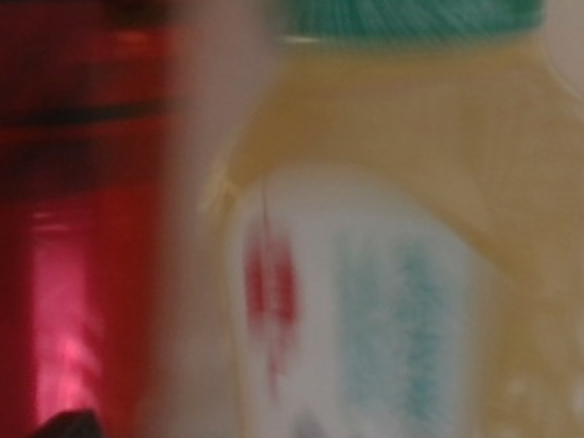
Using depth, how far is the red can at (1,179) from the yellowish tea bottle at (401,239)? Reply in plain English. Answer: About 3.2 in.
Give the depth of the red can at (1,179) relative to the camera. Reply in plain English. Answer: 7.5 in.
Can you tell how far the yellowish tea bottle at (401,239) is from the camera? Reply in plain English. Answer: The depth is 7.2 in.
Measure the straight-line distance from the spot at pixel (557,203) to the spot at pixel (37,311). Reply in plain English. Answer: Estimated: 4.5 in.
The spot at pixel (499,283) is how far from the spot at pixel (139,421)? Reply in plain English. Answer: Best guess: 3.5 in.
